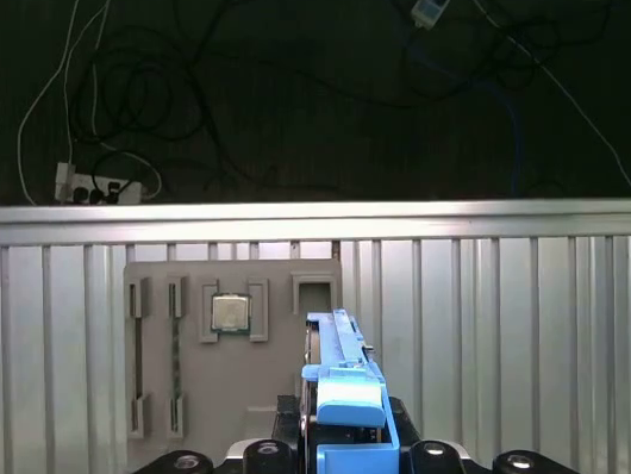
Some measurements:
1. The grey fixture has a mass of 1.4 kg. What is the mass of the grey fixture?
1.4 kg.
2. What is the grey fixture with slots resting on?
The ribbed metal surface.
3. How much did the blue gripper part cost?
Can't tell from the photo.
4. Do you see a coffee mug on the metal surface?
No, there is no coffee mug in view.
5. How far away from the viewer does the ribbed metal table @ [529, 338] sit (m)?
0.472 m.
